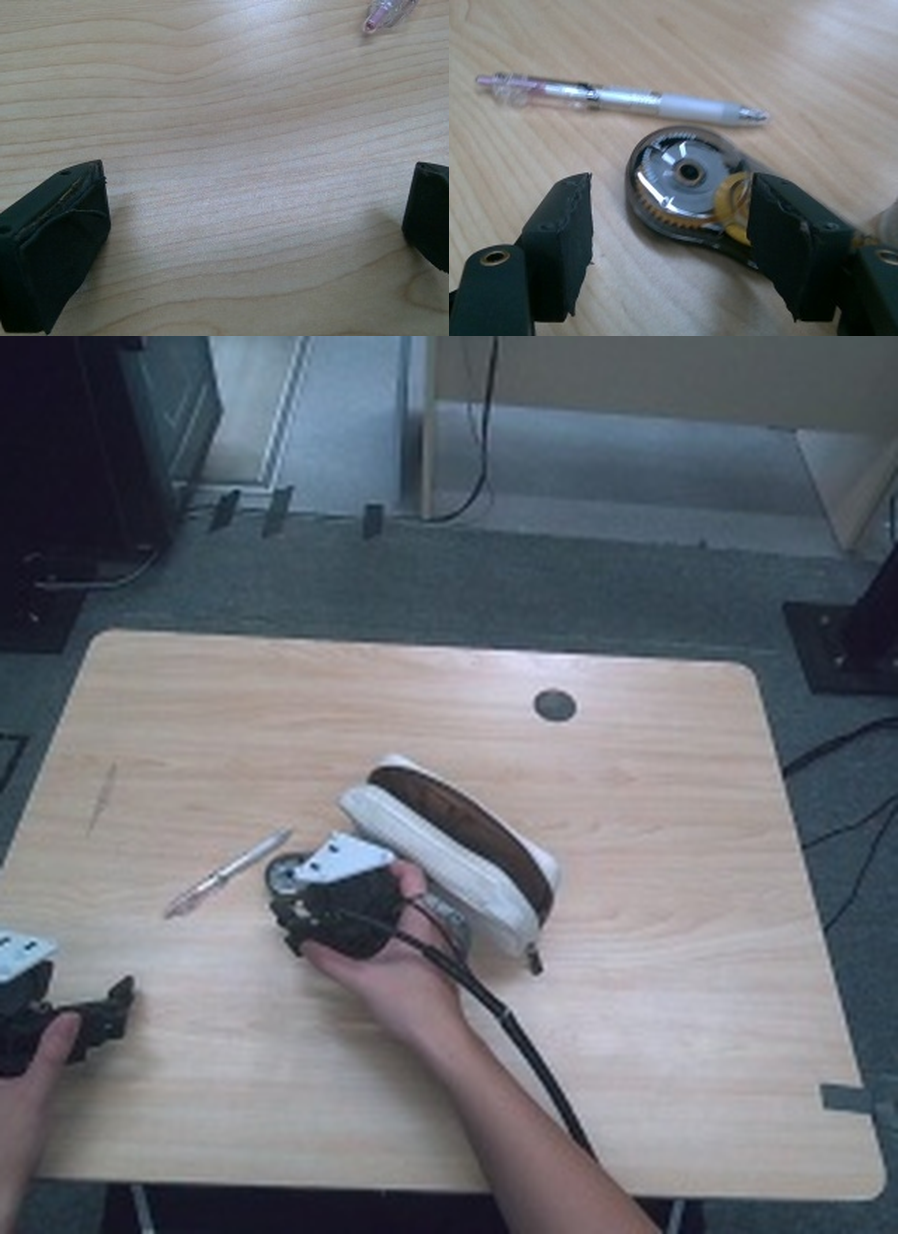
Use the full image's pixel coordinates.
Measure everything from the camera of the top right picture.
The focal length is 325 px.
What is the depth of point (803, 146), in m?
0.154
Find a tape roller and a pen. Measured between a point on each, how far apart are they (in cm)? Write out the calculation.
Tape roller: pixel (687, 195), depth: about 12.3 cm
Pen: pixel (620, 96), depth: about 15.8 cm
Offset in the image plane: about 5.5 cm
Depth offset = 15.8 - 12.3 = 3.5 cm
Total distance = sqrt(offset in the image plane^2 + depth offset^2) = sqrt(5.5^2 + 3.5^2) = 6.5 cm
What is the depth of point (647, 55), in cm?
19.4
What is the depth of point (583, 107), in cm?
16.4
